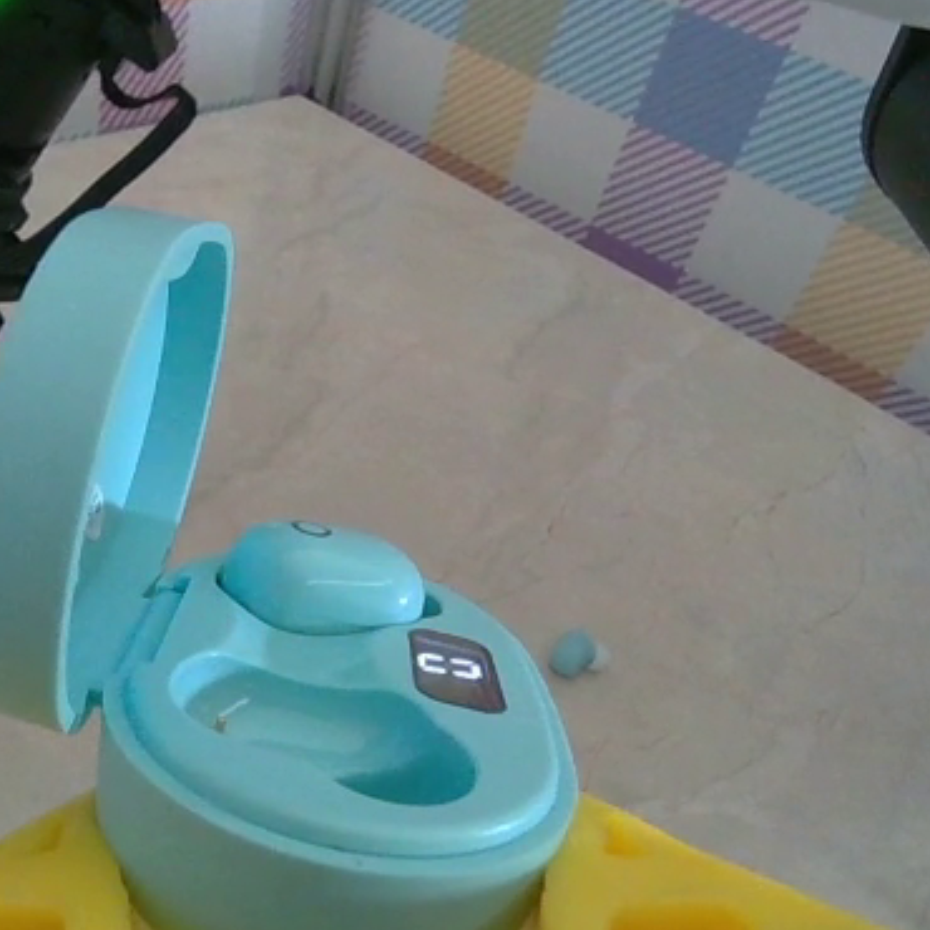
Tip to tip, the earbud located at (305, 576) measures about 20 millimetres.
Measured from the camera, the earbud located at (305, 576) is 96 millimetres away.
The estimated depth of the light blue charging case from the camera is 66 millimetres.
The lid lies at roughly 66 millimetres from the camera.
